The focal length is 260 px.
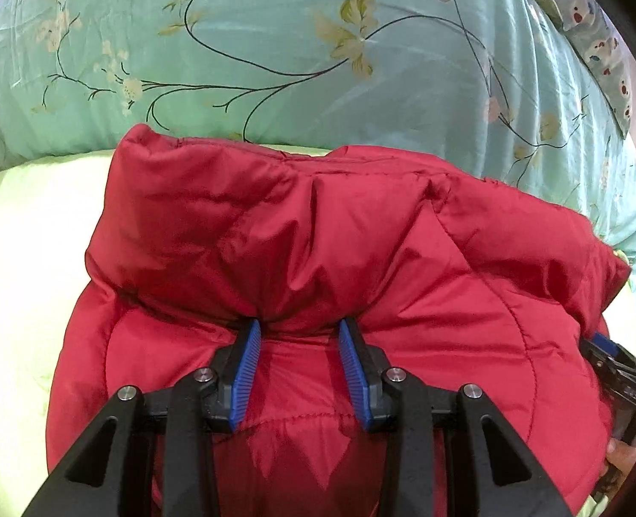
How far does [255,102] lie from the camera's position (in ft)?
0.577

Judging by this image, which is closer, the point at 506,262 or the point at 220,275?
the point at 220,275

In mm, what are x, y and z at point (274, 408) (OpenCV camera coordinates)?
(-16, 58, 89)

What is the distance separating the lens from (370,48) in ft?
0.485

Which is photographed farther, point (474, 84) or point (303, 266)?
point (474, 84)

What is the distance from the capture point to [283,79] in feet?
0.537

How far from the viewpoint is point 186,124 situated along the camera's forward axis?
183 millimetres

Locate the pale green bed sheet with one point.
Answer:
(21,277)

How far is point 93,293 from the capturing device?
96 millimetres

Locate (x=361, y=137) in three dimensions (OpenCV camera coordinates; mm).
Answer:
(39, -106, 213)

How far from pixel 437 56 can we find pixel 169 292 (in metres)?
0.246

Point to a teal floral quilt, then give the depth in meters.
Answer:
[311, 64], 0.156 meters

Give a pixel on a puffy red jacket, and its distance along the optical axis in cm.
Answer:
[268,235], 9.5 cm

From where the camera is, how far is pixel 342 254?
102mm

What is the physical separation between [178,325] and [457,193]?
0.501 feet

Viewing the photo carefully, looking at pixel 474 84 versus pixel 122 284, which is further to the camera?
pixel 474 84

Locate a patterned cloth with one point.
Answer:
(601,56)

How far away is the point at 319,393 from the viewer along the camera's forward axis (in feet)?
0.317

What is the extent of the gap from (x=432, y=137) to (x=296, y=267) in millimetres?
201

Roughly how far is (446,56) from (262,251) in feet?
0.702

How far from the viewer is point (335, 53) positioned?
0.492 feet
